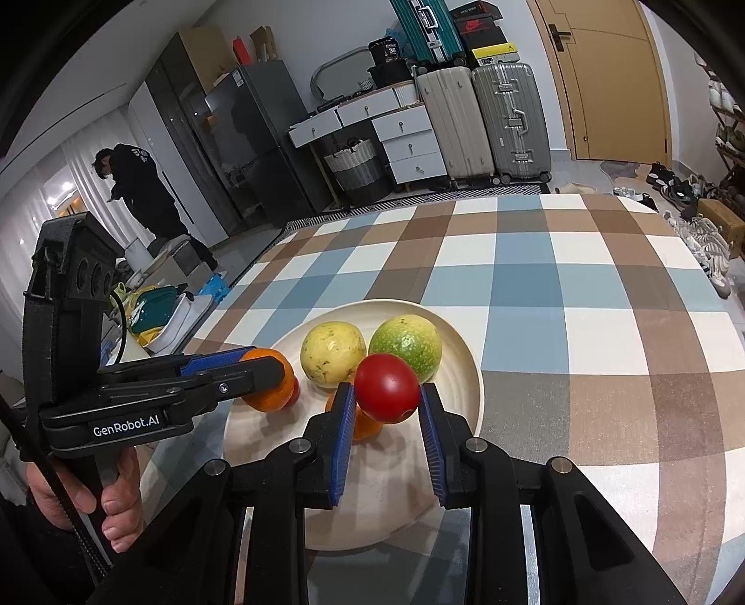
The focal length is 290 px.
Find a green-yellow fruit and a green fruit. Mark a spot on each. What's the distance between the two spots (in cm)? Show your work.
Green-yellow fruit: pixel (332, 352), depth ≈ 19.5 cm
Green fruit: pixel (407, 337), depth ≈ 17.8 cm
Offset across the image ≈ 5.2 cm
Depth offset = 19.5 − 17.8 = 1.7 cm
Distance = √(offset across the image² + depth offset²) = √(5.2² + 1.7²) = 5.5 cm
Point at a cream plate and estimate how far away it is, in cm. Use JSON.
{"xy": [389, 486], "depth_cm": 15.4}
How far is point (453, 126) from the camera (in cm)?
147.6
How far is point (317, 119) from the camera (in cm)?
162.2
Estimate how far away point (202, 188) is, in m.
2.644
